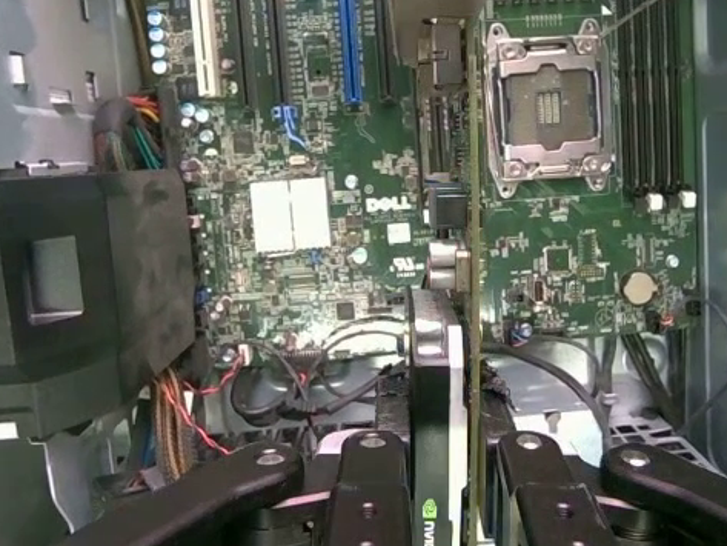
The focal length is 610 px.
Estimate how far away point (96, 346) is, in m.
0.239
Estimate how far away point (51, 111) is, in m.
0.253
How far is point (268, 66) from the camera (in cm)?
35.2
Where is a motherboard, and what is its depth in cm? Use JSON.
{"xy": [311, 163], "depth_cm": 35.7}
